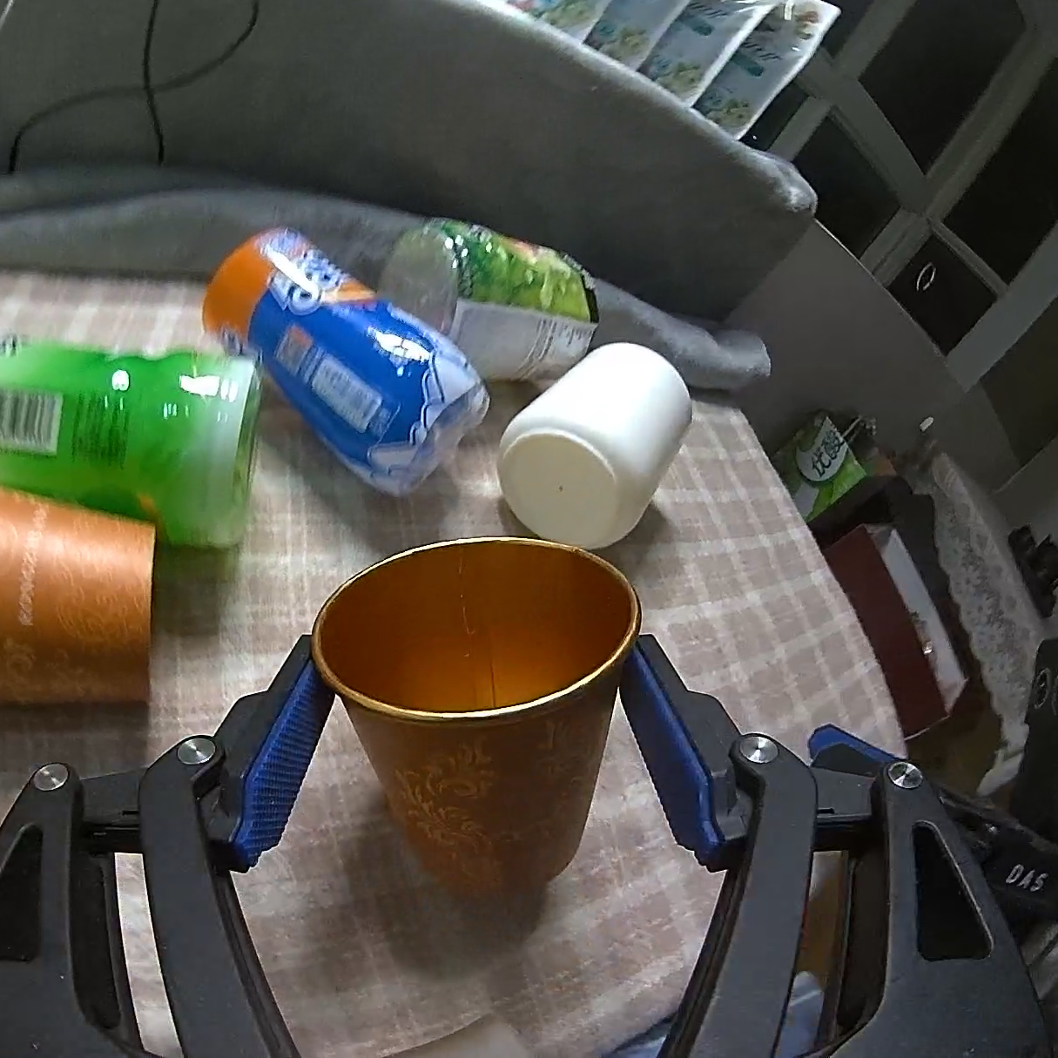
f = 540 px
The width of the white cup at x=587, y=454 is 6.3 cm.
The green bottle at x=128, y=434 and the white cup at x=587, y=454 are 16.2 cm apart.
The white cup at x=587, y=454 sits 20.5 cm from the camera.
